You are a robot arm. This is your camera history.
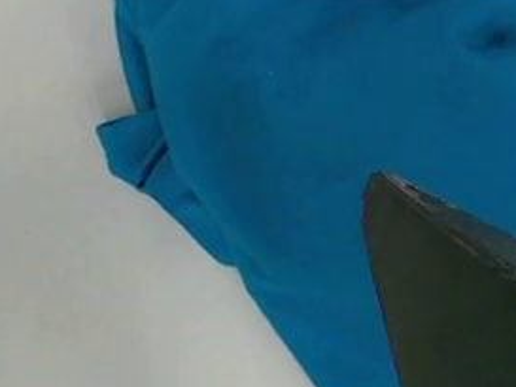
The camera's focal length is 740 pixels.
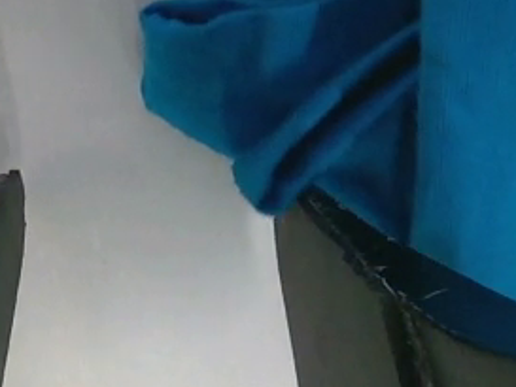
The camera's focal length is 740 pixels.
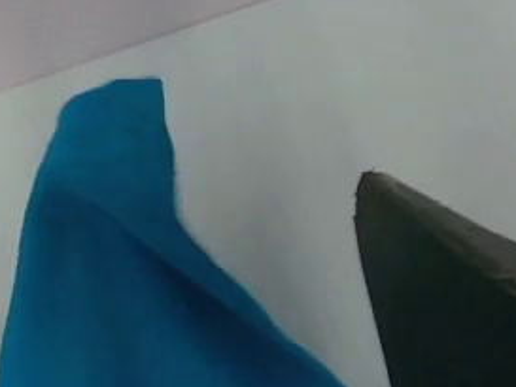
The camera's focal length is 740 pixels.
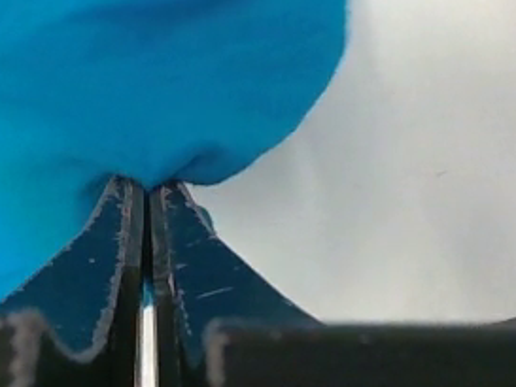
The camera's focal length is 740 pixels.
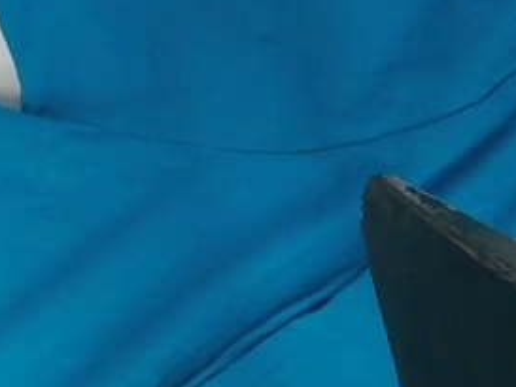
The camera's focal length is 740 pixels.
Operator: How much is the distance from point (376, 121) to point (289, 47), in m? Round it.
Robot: 0.04
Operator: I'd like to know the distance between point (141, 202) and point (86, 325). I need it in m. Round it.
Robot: 0.05
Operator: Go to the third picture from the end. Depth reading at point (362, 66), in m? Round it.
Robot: 0.43
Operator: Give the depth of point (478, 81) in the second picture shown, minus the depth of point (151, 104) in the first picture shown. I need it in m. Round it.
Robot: -0.24
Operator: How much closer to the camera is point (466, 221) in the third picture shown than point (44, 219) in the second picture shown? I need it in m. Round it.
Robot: 0.04
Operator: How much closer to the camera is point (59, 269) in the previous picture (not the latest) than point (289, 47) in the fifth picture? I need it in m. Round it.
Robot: 0.17
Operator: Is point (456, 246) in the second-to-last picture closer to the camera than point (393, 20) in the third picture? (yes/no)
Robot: yes
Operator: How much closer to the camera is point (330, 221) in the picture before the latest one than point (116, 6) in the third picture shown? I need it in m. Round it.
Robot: 0.14
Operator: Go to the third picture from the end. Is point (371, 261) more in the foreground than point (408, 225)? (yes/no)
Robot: no
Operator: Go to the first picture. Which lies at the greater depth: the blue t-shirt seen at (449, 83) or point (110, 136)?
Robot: point (110, 136)
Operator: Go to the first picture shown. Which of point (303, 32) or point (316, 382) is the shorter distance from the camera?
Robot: point (303, 32)
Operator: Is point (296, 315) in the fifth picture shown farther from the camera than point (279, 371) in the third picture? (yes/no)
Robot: no
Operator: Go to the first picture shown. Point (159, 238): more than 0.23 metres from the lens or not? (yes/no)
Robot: yes
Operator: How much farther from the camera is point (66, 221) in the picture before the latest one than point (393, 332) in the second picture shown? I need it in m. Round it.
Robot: 0.21
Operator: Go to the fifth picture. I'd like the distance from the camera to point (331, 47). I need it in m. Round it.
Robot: 0.27
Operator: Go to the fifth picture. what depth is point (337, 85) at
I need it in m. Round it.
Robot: 0.27
